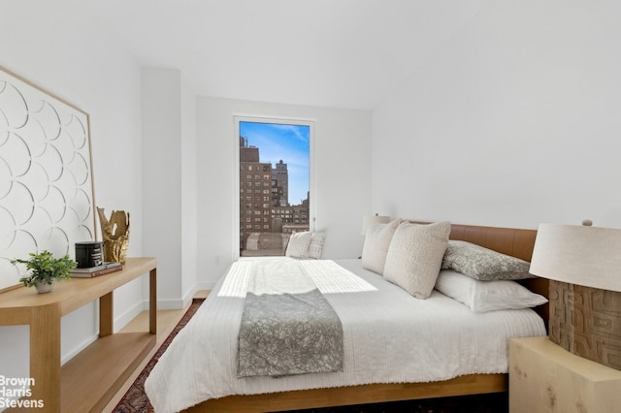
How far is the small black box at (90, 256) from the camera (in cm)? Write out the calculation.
Endpoints: (74, 255), (103, 255)
Actual span ~ 18.6 cm
Span in the image = 103 - 74 = 29 px
Focal length ~ 270 px
Distance = focal length * actual span / span in the image = 270 * 18.6 / 29 = 173.2 cm
